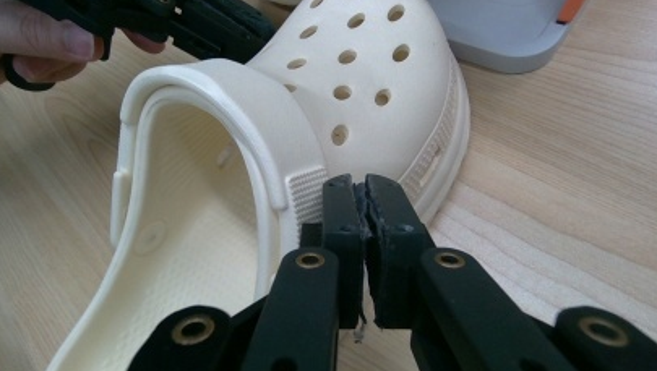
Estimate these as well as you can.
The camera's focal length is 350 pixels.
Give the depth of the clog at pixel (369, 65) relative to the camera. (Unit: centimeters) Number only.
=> 13.3
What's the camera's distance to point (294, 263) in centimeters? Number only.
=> 6.9
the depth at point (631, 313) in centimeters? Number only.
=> 13.5
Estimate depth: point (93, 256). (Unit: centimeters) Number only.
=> 21.9
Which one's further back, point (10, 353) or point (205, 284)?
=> point (10, 353)
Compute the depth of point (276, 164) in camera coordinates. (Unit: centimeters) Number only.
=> 9.4
